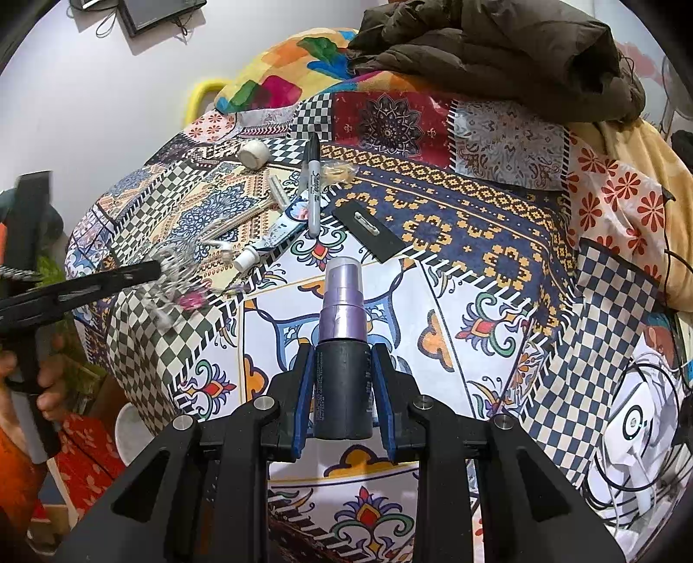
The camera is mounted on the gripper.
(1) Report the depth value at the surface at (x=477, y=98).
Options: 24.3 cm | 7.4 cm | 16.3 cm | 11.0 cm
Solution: 24.3 cm
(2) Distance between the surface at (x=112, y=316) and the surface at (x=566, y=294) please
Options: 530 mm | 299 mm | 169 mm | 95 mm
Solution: 530 mm
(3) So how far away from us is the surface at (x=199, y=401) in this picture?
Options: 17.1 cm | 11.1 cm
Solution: 17.1 cm
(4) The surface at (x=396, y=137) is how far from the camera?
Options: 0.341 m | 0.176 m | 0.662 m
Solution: 0.341 m
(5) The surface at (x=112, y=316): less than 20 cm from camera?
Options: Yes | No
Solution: No
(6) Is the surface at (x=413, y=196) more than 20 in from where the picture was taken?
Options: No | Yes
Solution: No
